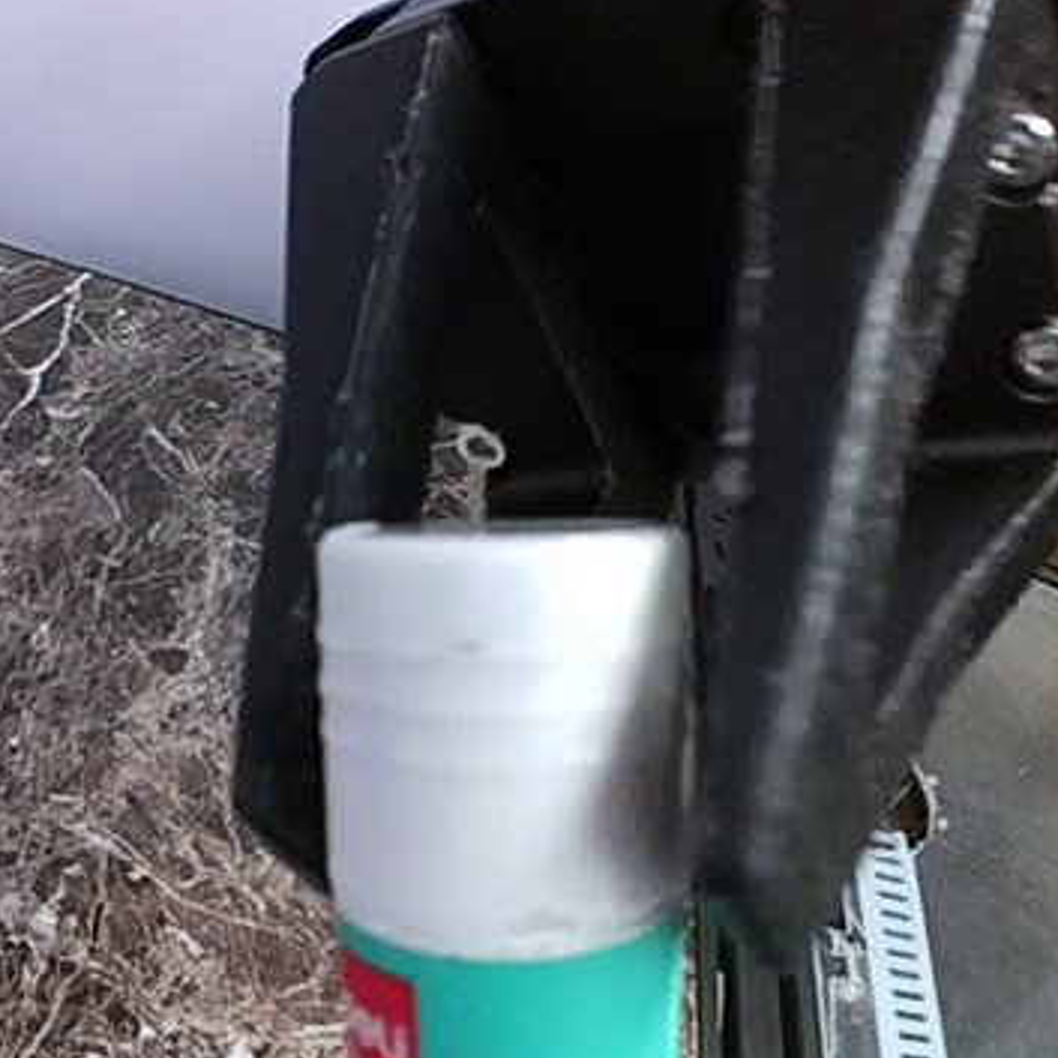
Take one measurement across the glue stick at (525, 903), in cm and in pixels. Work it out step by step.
Actual span ≈ 2.2 cm
Opposite edges: (337, 906), (682, 902)
Span in the image = √((682 - 337)² + (906 - 902)²) = 345 px
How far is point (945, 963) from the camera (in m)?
0.429
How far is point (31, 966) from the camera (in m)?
0.299
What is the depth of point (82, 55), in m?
0.602
